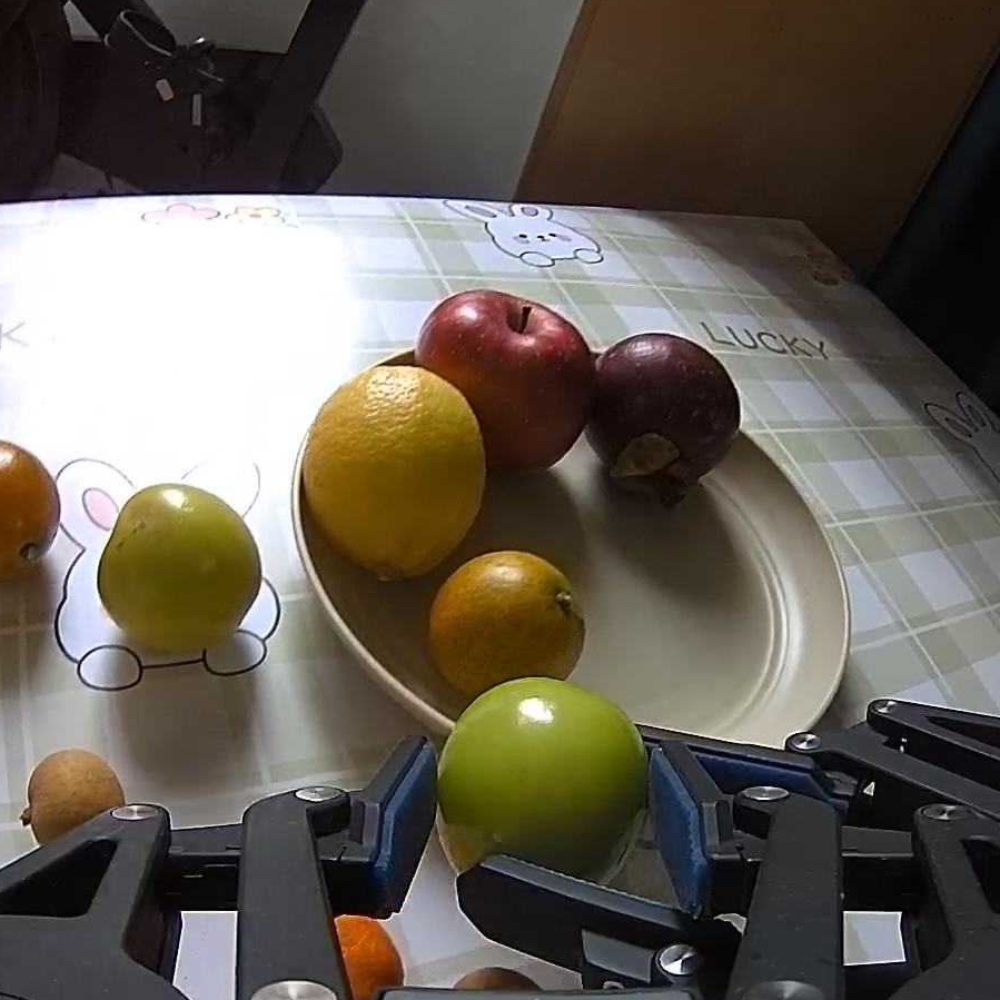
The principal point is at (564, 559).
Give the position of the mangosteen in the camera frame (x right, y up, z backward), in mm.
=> [44, 51, -279]
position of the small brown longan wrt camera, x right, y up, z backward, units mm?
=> [-105, -53, -163]
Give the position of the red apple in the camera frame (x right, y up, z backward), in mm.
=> [-9, 58, -260]
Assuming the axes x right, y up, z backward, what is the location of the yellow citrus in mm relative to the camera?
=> [-39, 24, -226]
